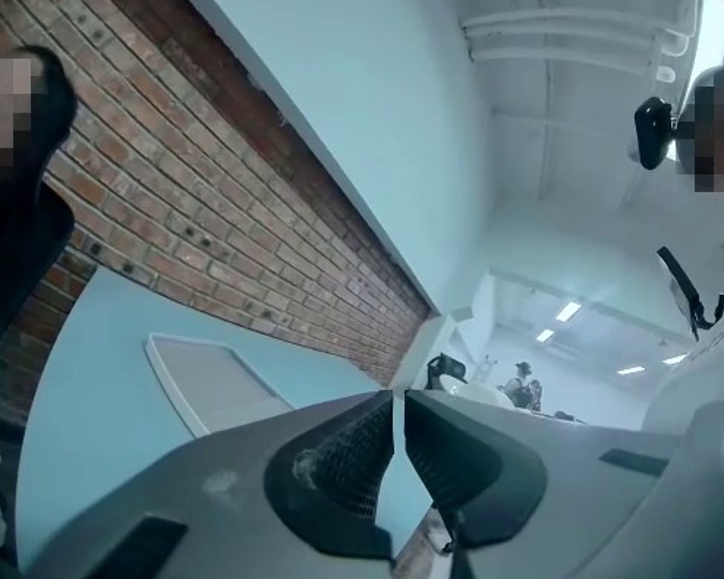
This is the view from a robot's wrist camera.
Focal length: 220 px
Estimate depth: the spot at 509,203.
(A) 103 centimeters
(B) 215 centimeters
(B)
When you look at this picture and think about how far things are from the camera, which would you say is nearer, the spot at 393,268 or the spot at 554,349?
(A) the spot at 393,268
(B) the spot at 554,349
(A)
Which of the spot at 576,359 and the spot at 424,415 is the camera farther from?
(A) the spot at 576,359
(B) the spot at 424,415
(A)
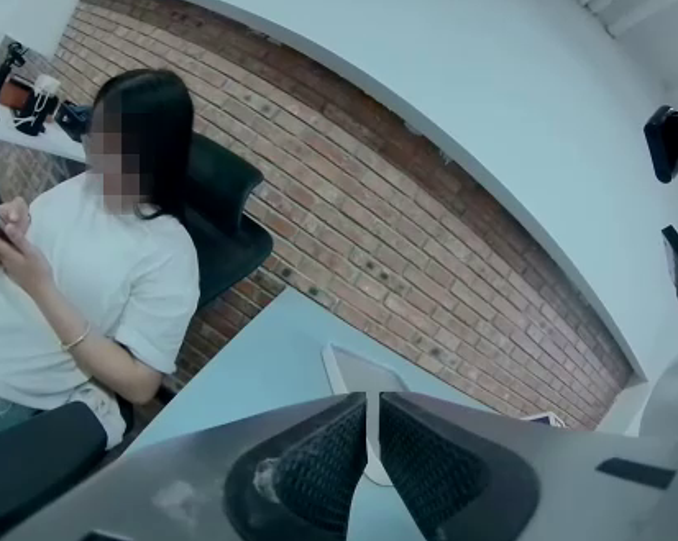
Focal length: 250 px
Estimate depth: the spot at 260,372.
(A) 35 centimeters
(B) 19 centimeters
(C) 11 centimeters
(A)
